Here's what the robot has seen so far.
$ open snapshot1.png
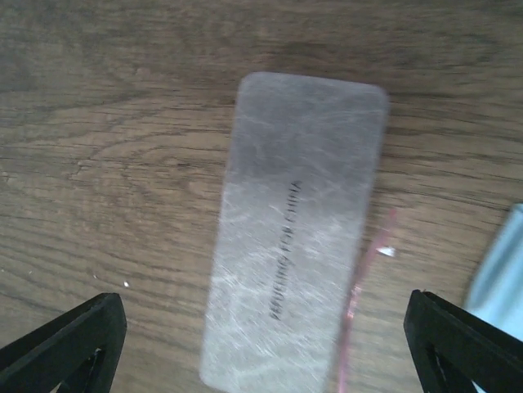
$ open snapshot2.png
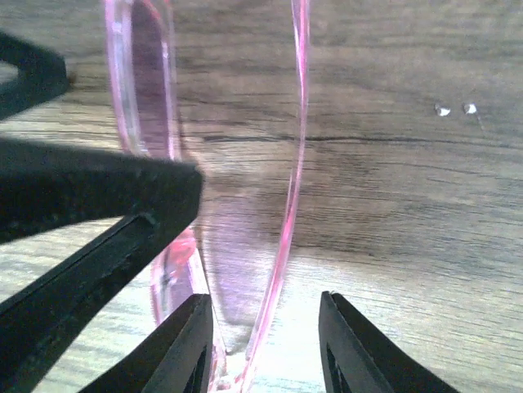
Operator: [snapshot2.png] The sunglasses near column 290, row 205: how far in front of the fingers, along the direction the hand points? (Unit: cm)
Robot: 3.4
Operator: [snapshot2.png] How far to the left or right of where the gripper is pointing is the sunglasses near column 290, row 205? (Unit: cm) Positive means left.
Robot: -0.9
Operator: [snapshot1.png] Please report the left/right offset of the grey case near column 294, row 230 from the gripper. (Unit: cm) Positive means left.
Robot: -1.3
